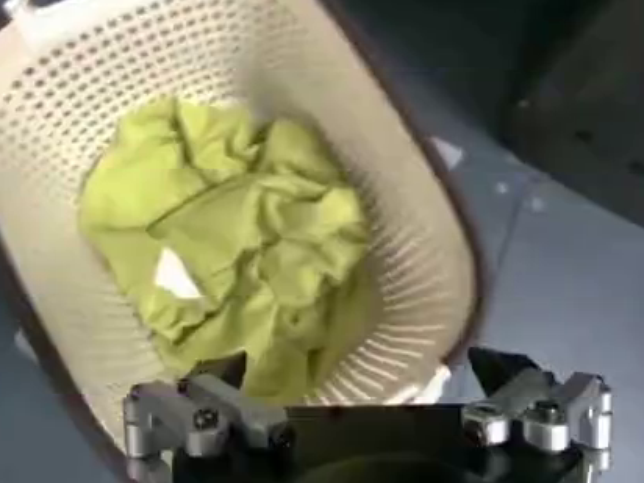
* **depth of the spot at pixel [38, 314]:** 34 cm.
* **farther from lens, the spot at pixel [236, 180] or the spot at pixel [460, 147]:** The spot at pixel [460, 147].
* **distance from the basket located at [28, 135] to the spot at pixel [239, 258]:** 22 cm.
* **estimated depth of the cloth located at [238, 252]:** 52 cm.
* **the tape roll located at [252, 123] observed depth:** No tape roll in view.
